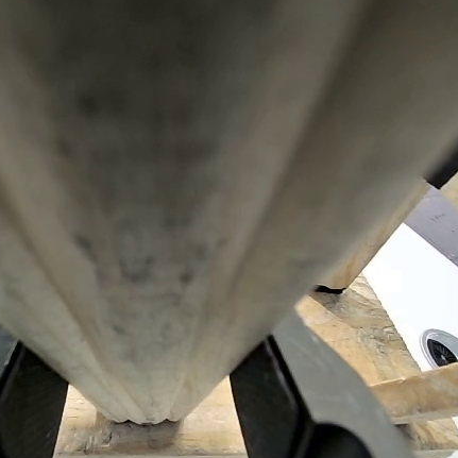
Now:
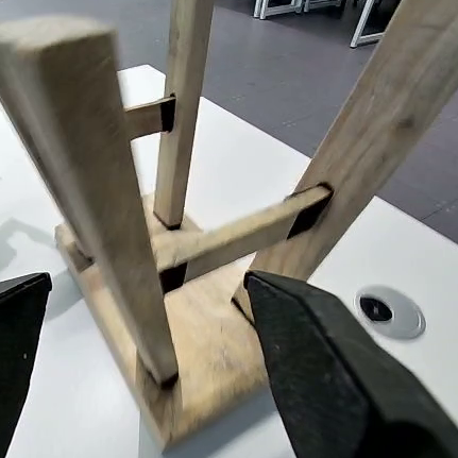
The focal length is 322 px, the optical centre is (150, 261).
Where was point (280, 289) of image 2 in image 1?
on the gripper
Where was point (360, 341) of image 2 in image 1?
on the gripper
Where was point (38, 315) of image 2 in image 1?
on the gripper
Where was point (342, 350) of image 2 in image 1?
on the gripper
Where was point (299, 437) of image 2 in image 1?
on the gripper
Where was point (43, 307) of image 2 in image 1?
on the gripper
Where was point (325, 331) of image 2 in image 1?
on the gripper
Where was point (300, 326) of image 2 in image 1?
on the gripper
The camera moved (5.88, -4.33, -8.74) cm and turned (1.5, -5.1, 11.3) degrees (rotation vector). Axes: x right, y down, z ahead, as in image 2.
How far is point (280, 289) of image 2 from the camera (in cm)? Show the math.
In image 1: it moves with the camera, so can't triangulate
Estimated depth ~ 8.1 cm
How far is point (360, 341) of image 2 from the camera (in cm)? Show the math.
In image 1: it moves with the camera, so can't triangulate
Estimated depth ~ 6.0 cm
